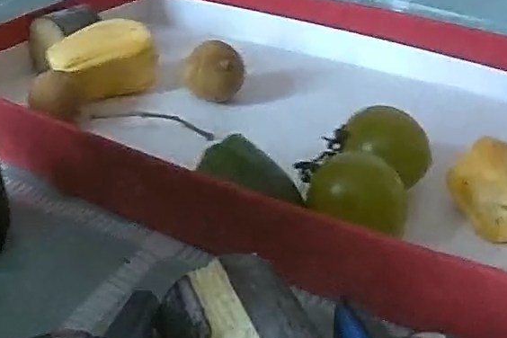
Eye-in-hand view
If the yellow chunk at [109, 58] gets towed away from the middle of the image, which side goes last, left or right?
(1) left
(2) right
2
From the camera's angle, does the yellow chunk at [109, 58] head right if it's pushed away from the green tomato at [353, 188]?
(1) no
(2) yes
1
Could the gripper sweep through the whole right half of the photo and hit the part of the red box at [418, 286]?
(1) no
(2) yes
2
